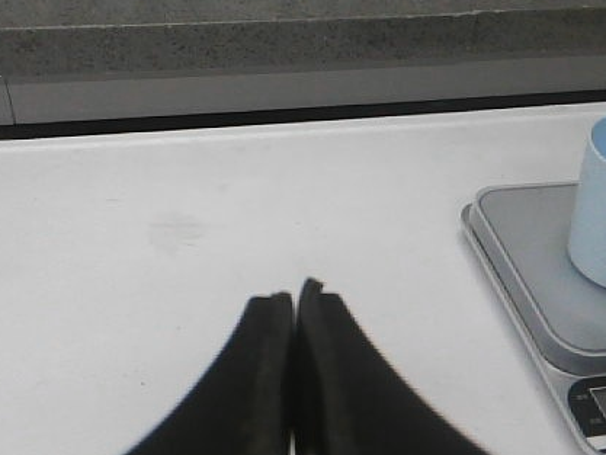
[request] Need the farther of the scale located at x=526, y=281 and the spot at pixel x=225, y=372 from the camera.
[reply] The scale located at x=526, y=281
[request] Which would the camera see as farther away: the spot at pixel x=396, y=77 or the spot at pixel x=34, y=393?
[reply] The spot at pixel x=396, y=77
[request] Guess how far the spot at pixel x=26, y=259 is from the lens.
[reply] 46.5 cm
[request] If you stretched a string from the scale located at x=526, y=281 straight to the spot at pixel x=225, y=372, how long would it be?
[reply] 35.5 cm
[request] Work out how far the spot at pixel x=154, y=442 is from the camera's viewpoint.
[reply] 7.6 cm
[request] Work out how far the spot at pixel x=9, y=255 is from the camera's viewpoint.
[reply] 46.7 cm
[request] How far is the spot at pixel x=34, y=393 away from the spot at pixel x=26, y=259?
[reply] 10.9 cm
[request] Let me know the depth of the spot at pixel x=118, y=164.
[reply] 54.8 cm
